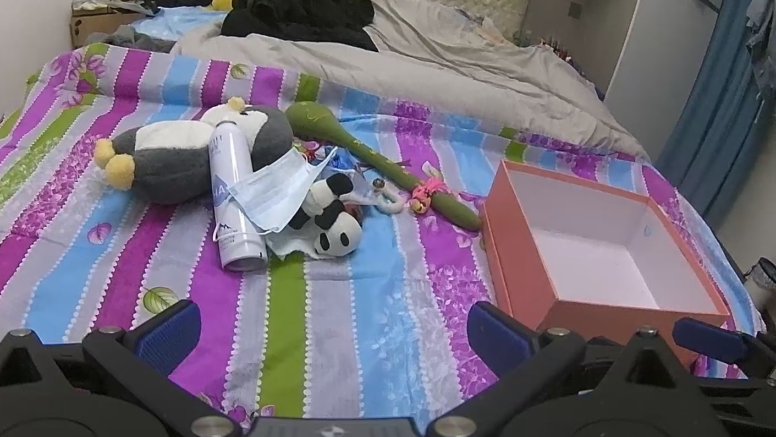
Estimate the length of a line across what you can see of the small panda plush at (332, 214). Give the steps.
True size: about 9.6 cm
Edges: (308, 191), (359, 241)
Size in the image = sqrt((359 - 308)^2 + (241 - 191)^2) = 71 px
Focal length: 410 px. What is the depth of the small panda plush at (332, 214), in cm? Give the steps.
Depth = focal length * true size / size in the image = 410 * 9.6 / 71 = 55.4 cm
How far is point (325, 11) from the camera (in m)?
1.129
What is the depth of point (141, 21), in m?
1.428
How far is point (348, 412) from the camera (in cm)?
37.5
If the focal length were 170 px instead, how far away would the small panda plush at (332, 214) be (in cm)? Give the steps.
Depth = focal length * true size / size in the image = 170 * 9.6 / 71 = 23.0 cm
